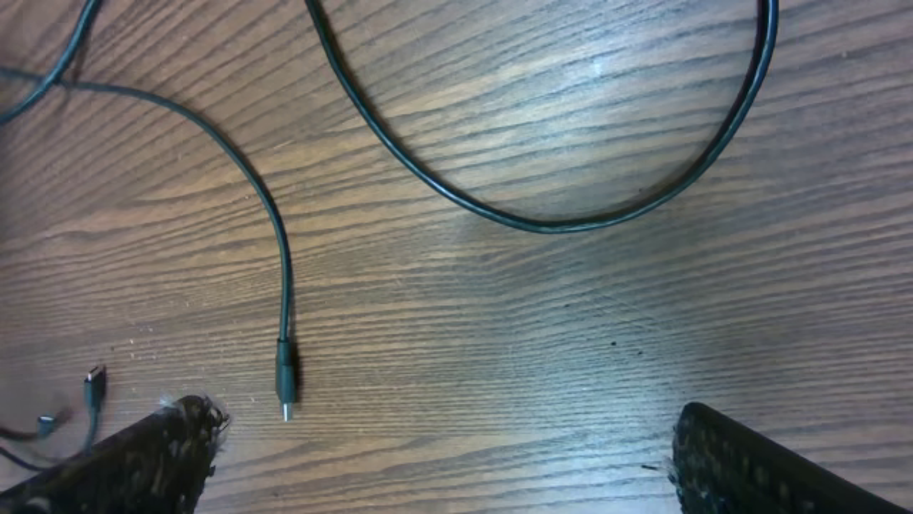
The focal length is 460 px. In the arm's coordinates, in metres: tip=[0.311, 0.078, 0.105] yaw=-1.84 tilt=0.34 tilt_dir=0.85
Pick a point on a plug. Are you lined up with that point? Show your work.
Plug: at (283, 347)
Where the gripper would land: (534, 265)
Gap right in the picture ≈ -0.133 m
Gap up in the picture ≈ -0.060 m
Picture right, in the arm's axes = (cos(yaw), sin(yaw)) = (cos(-1.84), sin(-1.84)) = (-0.266, -0.964)
Picture up, in the arm's axes = (-sin(yaw), cos(yaw)) = (0.964, -0.266)
Move = gap right × picture right + gap up × picture up = -0.133 × (-0.266, -0.964) + (-0.060) × (0.964, -0.266) = (-0.022, 0.144) m
Goal = tip + move = (0.311, 0.078) + (-0.022, 0.144) = (0.289, 0.222) m
Length of the move = √((-0.022)² + 0.144²) = 0.146 m
Lined up (within 0.02 m)? 0.146 ≥ 0.02, so no
